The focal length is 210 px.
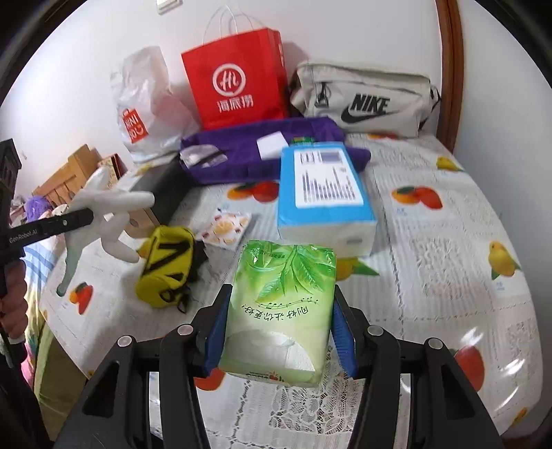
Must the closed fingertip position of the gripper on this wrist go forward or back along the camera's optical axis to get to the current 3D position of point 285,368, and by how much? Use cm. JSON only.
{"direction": "back", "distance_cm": 4.7}

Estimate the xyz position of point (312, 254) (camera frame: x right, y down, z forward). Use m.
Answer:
(0.017, 0.010, 0.116)

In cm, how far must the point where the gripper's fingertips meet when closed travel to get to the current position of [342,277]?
9.1

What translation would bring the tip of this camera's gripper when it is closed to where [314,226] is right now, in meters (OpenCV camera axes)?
(0.028, -0.044, 0.050)

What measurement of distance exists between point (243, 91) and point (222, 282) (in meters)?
0.438

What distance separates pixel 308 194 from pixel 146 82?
0.509 m

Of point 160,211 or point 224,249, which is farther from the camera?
point 160,211

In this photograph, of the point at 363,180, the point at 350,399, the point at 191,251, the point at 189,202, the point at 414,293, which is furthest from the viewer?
the point at 189,202

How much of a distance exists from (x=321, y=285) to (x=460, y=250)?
0.213 meters

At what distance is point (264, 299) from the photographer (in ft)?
0.335

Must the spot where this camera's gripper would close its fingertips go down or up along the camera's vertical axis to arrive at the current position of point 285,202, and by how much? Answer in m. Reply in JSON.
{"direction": "up", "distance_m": 0.067}

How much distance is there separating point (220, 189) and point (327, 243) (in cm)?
21.5

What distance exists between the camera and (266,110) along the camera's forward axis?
44.4 centimetres

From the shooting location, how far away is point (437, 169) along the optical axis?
1.003ft

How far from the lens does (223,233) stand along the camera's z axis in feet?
0.860

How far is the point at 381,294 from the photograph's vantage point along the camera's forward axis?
17.7 cm

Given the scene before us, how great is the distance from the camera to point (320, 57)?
1.370ft

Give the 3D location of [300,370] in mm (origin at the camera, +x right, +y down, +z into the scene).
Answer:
(9, 60, 81)

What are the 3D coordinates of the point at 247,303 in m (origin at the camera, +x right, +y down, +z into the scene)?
(-0.016, 0.034, 0.101)

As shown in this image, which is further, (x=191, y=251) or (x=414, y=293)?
(x=191, y=251)

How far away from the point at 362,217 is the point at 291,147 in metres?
0.154

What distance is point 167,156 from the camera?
1.647 ft

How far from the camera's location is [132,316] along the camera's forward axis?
0.193 m

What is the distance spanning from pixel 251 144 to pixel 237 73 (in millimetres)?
185

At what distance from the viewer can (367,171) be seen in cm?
31.8

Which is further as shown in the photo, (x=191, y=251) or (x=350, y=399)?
(x=191, y=251)

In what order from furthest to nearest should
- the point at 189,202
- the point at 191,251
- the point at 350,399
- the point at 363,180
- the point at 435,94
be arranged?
the point at 435,94
the point at 189,202
the point at 363,180
the point at 191,251
the point at 350,399
